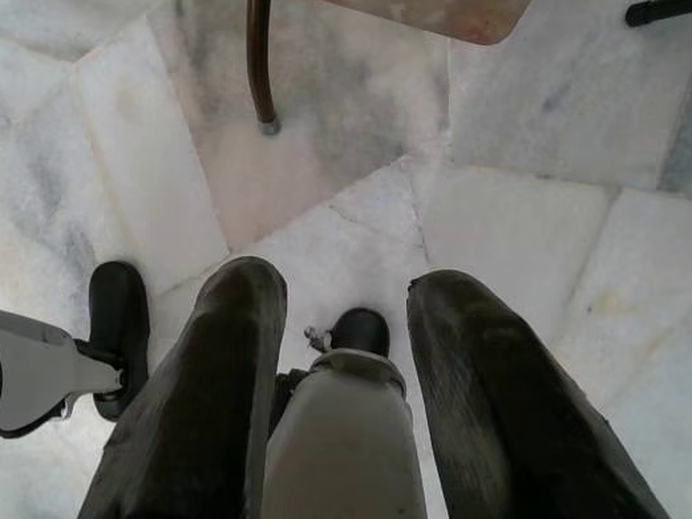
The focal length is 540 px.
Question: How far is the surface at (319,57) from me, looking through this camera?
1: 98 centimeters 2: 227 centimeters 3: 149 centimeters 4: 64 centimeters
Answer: 4

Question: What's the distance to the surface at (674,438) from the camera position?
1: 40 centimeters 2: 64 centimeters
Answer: 2

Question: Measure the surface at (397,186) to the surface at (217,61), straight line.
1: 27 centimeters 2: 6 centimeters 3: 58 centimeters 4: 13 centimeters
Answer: 1

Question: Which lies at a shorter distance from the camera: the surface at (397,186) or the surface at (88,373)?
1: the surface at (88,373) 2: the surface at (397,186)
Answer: 1

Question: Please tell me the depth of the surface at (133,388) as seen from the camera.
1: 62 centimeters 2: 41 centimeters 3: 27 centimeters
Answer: 1

